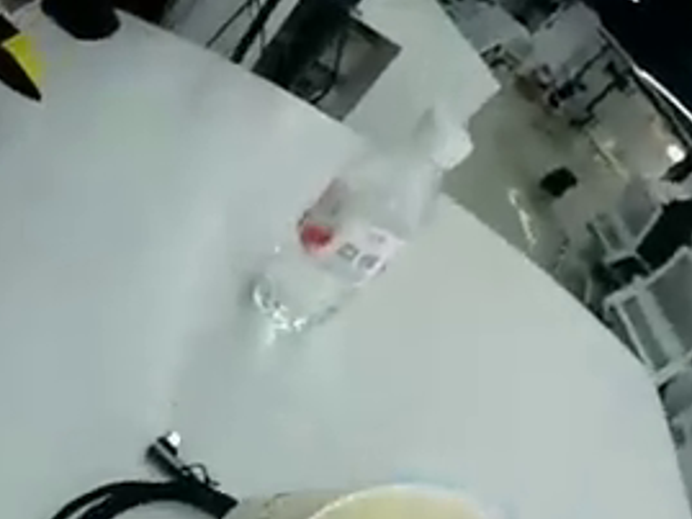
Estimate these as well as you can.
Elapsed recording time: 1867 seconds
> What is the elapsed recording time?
1867 seconds
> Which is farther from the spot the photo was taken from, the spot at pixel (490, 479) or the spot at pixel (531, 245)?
the spot at pixel (531, 245)
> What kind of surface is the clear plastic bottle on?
A white tabletop
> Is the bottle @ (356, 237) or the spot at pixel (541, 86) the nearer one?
the bottle @ (356, 237)
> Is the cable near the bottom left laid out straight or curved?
Curved
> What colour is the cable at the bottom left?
Black
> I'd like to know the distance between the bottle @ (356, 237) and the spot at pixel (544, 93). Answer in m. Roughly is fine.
approx. 5.6 m
